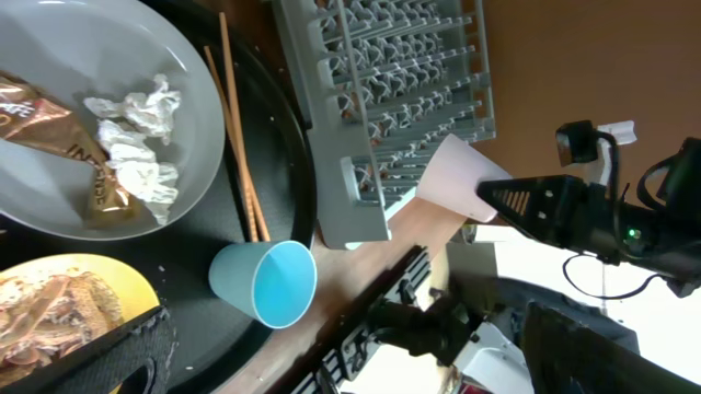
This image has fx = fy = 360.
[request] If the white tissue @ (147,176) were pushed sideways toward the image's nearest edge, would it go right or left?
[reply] Left
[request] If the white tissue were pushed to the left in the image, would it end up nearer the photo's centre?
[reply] No
